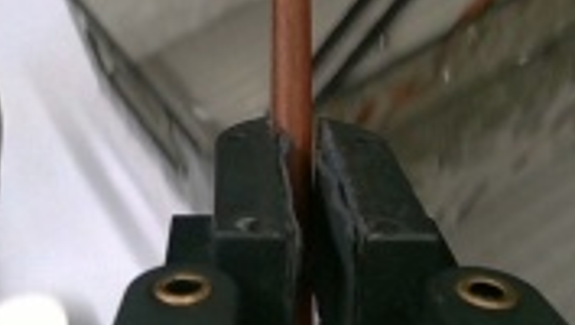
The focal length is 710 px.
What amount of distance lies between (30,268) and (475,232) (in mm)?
183

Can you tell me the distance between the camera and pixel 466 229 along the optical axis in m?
0.29

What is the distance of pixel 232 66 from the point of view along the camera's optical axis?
0.36m

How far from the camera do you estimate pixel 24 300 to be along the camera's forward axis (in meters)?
0.27

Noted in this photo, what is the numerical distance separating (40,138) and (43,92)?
1.30 inches

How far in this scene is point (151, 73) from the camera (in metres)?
0.36

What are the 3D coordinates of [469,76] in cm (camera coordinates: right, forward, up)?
(6.8, 27.3, 3.3)

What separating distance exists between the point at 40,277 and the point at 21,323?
32 millimetres

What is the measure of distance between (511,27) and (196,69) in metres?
0.16

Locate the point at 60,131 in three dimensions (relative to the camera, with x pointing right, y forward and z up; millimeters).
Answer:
(-114, 345, 16)

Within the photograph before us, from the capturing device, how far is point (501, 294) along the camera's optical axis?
0.07 m

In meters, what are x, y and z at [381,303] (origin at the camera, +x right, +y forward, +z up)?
(0.009, 0.074, -0.014)

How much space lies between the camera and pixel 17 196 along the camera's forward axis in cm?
32.1

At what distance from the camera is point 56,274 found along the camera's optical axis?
0.954 feet

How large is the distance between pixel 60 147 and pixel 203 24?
0.341ft

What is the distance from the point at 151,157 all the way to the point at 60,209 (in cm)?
4.8

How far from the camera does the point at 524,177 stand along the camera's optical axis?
0.30m

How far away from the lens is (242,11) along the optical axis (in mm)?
388
